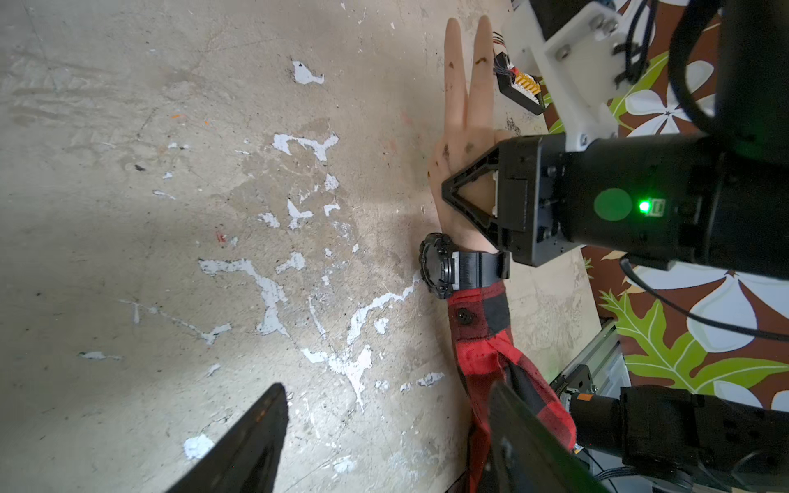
Q: What's the lateral misalignment of the black rubbery-strapped watch relative to the jaws?
A: 5.3 cm to the right, approximately.
Q: From the jaws, how far left or right is the strap?
A: Maybe 7.9 cm to the right.
Q: How far to go forward till I'm level with the black rubbery-strapped watch?
A: Looks like 14.0 cm.
Q: If the end effector travels 26 cm straight along where it's pointed, does it stop short of the strap? (yes/no)
A: No
